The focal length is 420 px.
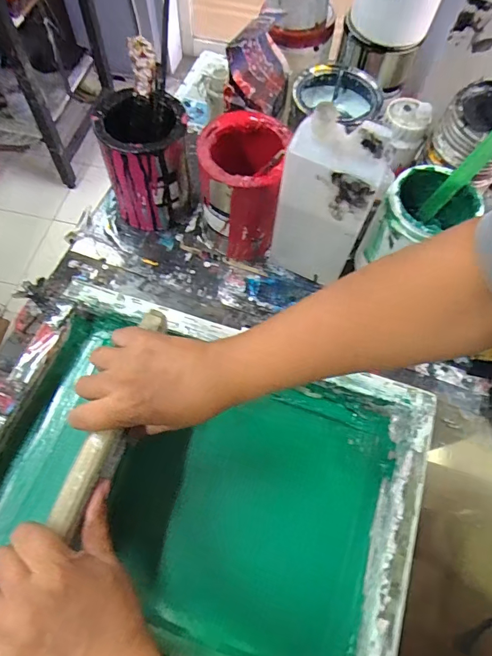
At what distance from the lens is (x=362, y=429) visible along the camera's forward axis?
0.49 metres

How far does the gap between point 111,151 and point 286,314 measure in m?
0.30

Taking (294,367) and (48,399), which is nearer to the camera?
(294,367)

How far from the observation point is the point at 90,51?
5.582 feet

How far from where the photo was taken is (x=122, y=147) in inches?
18.65

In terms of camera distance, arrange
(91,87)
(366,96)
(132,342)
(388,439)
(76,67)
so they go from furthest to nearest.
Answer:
(91,87)
(76,67)
(366,96)
(388,439)
(132,342)

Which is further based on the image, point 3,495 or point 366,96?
point 366,96

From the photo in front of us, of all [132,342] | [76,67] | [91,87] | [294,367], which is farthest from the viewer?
[91,87]

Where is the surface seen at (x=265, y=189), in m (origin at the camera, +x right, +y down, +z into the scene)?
(0.021, -0.148, 0.450)

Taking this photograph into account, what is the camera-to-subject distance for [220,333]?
0.49m

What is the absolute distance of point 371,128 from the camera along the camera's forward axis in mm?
361

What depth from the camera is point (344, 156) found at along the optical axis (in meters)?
0.39

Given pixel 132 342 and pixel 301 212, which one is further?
pixel 301 212

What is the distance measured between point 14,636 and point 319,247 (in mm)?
440

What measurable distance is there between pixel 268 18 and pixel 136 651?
0.61 meters

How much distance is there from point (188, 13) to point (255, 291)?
194.5 centimetres

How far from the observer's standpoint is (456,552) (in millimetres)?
742

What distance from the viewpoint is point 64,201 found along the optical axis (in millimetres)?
1719

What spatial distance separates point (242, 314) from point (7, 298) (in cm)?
125.9

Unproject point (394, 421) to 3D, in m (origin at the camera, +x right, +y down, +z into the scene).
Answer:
(0.173, 0.109, 0.487)

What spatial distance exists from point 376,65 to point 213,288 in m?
0.38

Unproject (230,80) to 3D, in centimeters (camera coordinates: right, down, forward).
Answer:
(-1.8, -29.8, 50.6)

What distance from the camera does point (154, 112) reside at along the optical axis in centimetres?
51.8
